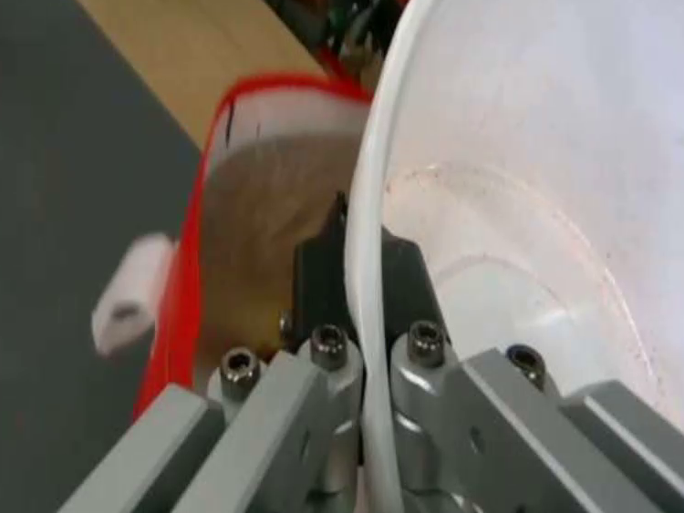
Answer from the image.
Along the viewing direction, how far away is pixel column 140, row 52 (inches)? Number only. 20.7
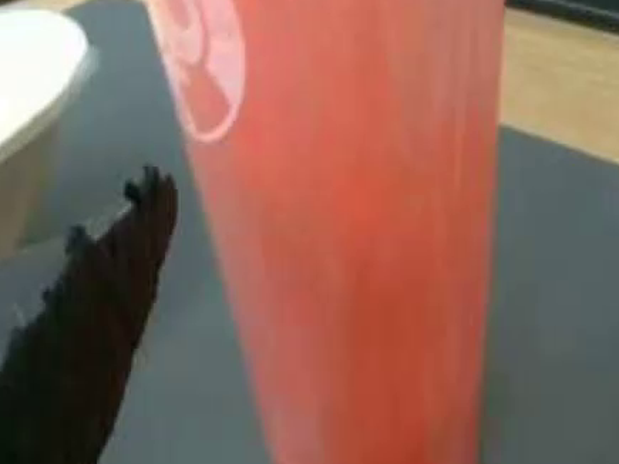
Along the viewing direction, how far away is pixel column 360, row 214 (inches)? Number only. 4.9
